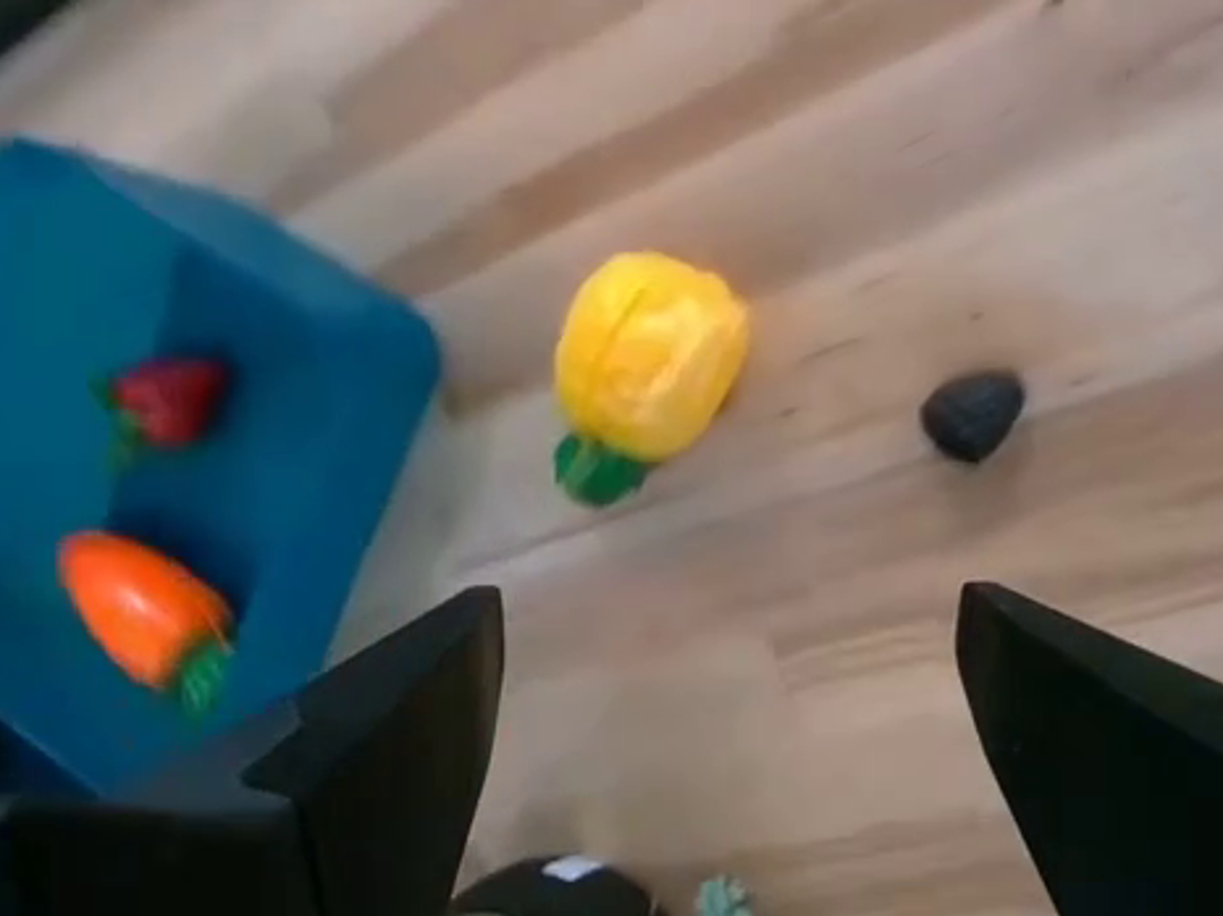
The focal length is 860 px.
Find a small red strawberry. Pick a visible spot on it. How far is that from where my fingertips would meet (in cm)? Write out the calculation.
Where the fingertips would meet: at (742, 619), depth ≈ 10.9 cm
Small red strawberry: at (161, 397), depth ≈ 28.3 cm
Forward = object depth - fingertip depth = 28.3 - 10.9 = 17.4 cm
Right of the fingertips ≈ -17.7 cm
Down from the fingertips ≈ -4.4 cm
Total distance = √(forward² + right² + down²) = √(17.4² + (-17.7)² + (-4.4)²) = 25.2 cm
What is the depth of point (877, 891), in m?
0.278
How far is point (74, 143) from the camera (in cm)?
30.2
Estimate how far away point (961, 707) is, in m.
0.257
